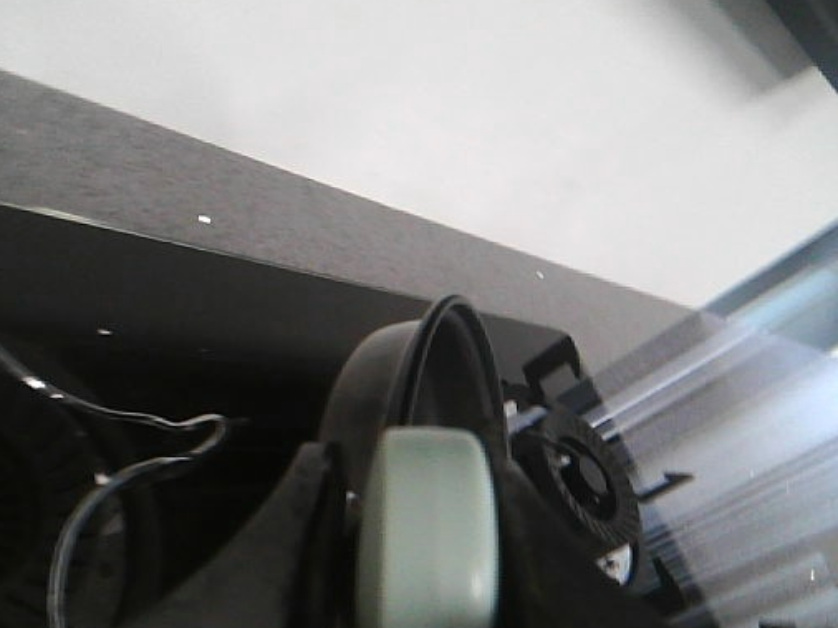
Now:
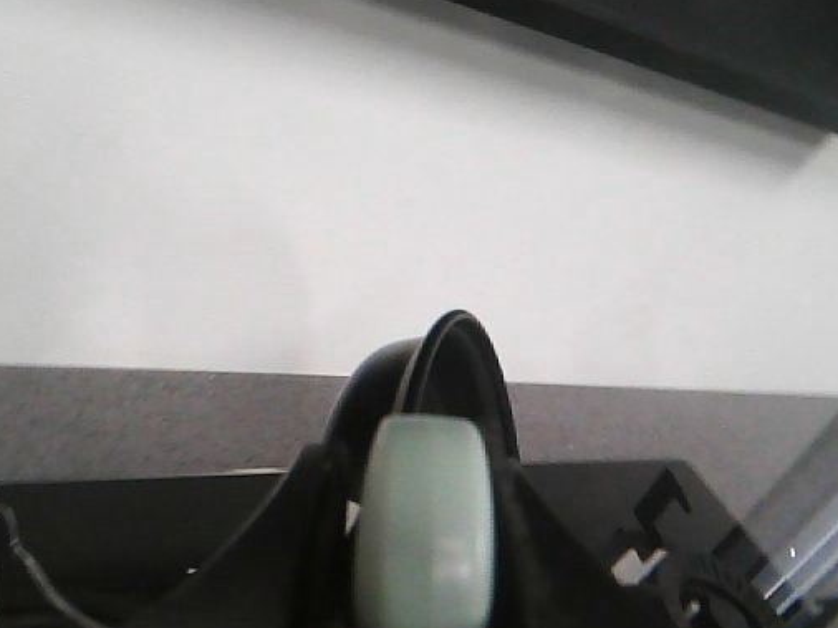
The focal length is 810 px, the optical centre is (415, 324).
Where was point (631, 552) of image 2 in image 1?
[511, 403]
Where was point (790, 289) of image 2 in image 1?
[701, 198]
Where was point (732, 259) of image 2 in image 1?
[669, 154]
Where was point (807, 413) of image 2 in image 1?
[661, 314]
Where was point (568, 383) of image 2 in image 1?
[482, 234]
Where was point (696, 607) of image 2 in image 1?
[566, 460]
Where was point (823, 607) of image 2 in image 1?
[650, 485]
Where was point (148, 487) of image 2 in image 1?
[63, 228]
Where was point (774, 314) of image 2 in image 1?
[677, 217]
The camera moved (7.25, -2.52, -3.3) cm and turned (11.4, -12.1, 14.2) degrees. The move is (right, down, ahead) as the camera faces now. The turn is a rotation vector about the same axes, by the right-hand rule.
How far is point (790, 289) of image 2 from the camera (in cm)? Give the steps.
In image 1: (701, 198)
Lens distortion: small
Corrected for the turn = (701, 198) rotated by (-11.4, 12.1, -14.2) degrees = (878, 261)
Shift in x = 878 - 790 = 88 px
Pixels from centre = 878 - 415 = 463 px
Depth = (focal length · move right - pixels from centre · move ahead) / shift = (810 · 7.25 - 463 · (-3.3)) / 88 = (5872.5 - (-1527.9)) / 88 = 7400.4 / 88 = 84.1 cm
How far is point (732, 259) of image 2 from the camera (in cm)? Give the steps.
In image 1: (669, 154)
Lens distortion: small
Corrected for the turn = (669, 154) rotated by (-11.4, 12.1, -14.2) degrees = (826, 227)
Shift in x = 826 - 732 = 94 px
Pixels from centre = 826 - 415 = 411 px
Depth = (focal length · move right - pixels from centre · move ahead) / shift = (810 · 7.25 - 411 · (-3.3)) / 94 = (5872.5 - (-1356.3)) / 94 = 7228.8 / 94 = 76.9 cm
